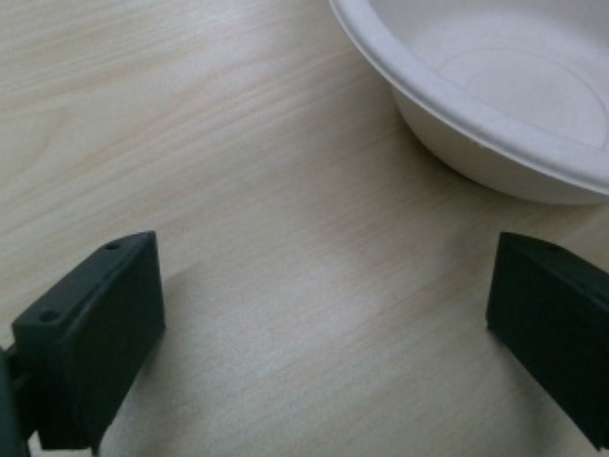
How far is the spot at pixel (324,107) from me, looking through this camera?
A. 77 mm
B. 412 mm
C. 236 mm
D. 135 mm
D
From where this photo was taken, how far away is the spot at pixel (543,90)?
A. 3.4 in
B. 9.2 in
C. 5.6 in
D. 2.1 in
C
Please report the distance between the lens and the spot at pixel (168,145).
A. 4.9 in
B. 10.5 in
A
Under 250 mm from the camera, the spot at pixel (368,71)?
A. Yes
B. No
A
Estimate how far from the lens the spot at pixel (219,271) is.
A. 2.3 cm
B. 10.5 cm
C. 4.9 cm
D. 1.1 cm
B
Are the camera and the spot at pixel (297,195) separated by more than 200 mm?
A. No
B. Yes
A
